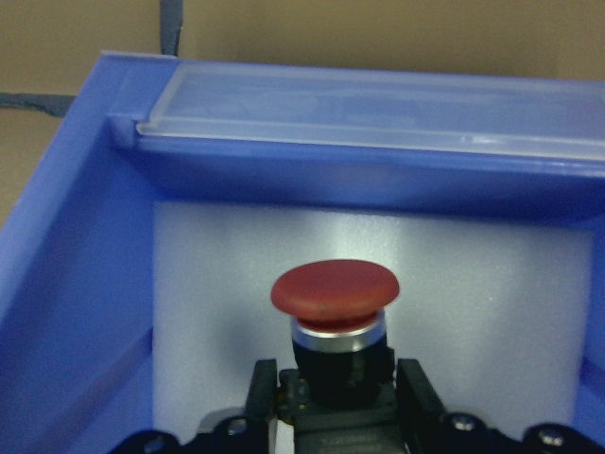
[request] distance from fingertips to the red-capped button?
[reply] 46 millimeters.
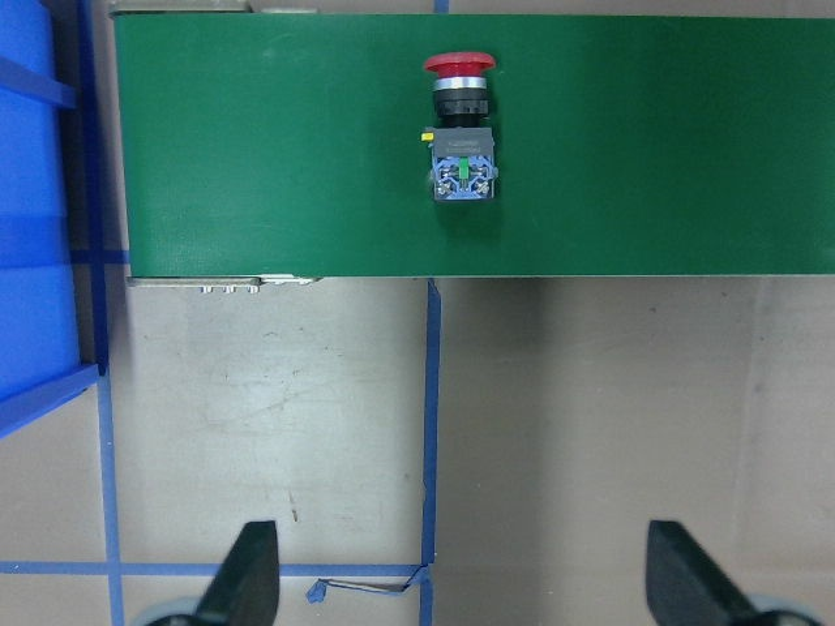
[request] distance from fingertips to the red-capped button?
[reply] 269 millimeters.
